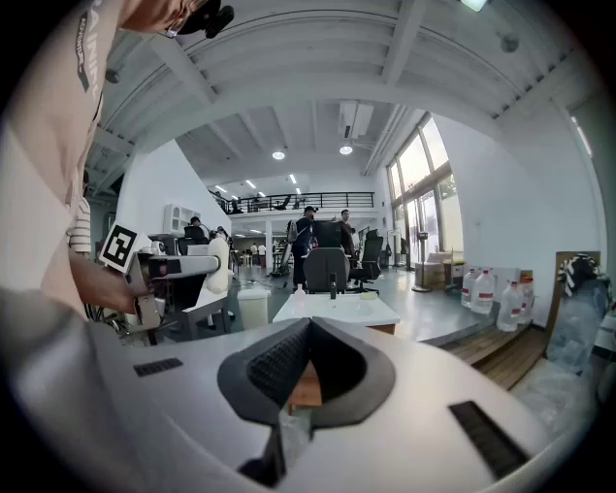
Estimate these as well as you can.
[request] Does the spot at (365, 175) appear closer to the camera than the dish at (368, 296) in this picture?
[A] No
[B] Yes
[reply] A
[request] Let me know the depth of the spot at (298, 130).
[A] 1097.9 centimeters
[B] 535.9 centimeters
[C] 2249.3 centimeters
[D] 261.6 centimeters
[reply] B
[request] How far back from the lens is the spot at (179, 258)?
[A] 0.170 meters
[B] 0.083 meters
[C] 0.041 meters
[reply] A
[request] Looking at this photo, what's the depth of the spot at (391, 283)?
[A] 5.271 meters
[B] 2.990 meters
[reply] B
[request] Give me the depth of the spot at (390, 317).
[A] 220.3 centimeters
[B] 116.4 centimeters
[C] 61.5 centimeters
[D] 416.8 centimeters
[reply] C
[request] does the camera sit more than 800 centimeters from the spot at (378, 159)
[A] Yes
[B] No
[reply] B
